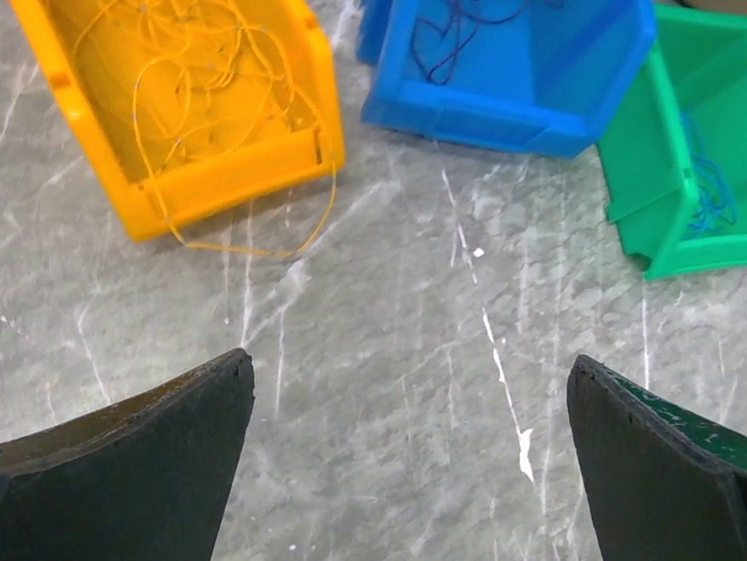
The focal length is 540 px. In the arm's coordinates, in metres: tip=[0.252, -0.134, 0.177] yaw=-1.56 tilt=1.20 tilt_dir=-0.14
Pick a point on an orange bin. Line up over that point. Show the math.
Orange bin: pixel (191, 80)
Where the gripper would land: (310, 408)
Offset right in the picture ≈ -0.085 m
Offset up in the picture ≈ 0.183 m
Picture right, in the arm's axes = (cos(yaw), sin(yaw)) = (cos(-1.56), sin(-1.56)) = (0.011, -1.000)
Picture up, in the arm's axes = (-sin(yaw), cos(yaw)) = (1.000, 0.011)
Move = offset right · picture right + offset up · picture up = -0.085 · (0.011, -1.000) + 0.183 · (1.000, 0.011) = (0.182, 0.087) m
Target = tip + move = (0.252, -0.134) + (0.182, 0.087) = (0.434, -0.047) m
Distance to move = √(0.182² + 0.087²) = 0.202 m
Lined up before the move (within 0.02 m)? 0.202 ≥ 0.02, so no
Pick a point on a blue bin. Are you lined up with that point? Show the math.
Blue bin: pixel (558, 62)
Where the gripper would land: (310, 408)
Offset right in the picture ≈ 0.147 m
Offset up in the picture ≈ 0.242 m
Picture right, in the arm's axes = (cos(yaw), sin(yaw)) = (cos(-1.56), sin(-1.56)) = (0.011, -1.000)
Picture up, in the arm's axes = (-sin(yaw), cos(yaw)) = (1.000, 0.011)
Move = offset right · picture right + offset up · picture up = 0.147 · (0.011, -1.000) + 0.242 · (1.000, 0.011) = (0.244, -0.144) m
Target = tip + move = (0.252, -0.134) + (0.244, -0.144) = (0.496, -0.278) m
Distance to move = √(0.244² + (-0.144)²) = 0.283 m
Lined up (within 0.02 m)? 0.283 ≥ 0.02, so no
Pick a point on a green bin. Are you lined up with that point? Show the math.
Green bin: pixel (704, 89)
Where the gripper would land: (310, 408)
Offset right in the picture ≈ 0.292 m
Offset up in the picture ≈ 0.267 m
Picture right, in the arm's axes = (cos(yaw), sin(yaw)) = (cos(-1.56), sin(-1.56)) = (0.011, -1.000)
Picture up, in the arm's axes = (-sin(yaw), cos(yaw)) = (1.000, 0.011)
Move = offset right · picture right + offset up · picture up = 0.292 · (0.011, -1.000) + 0.267 · (1.000, 0.011) = (0.270, -0.289) m
Target = tip + move = (0.252, -0.134) + (0.270, -0.289) = (0.522, -0.423) m
Distance to move = √(0.270² + (-0.289)²) = 0.396 m
Lined up (within 0.02 m)? 0.396 ≥ 0.02, so no
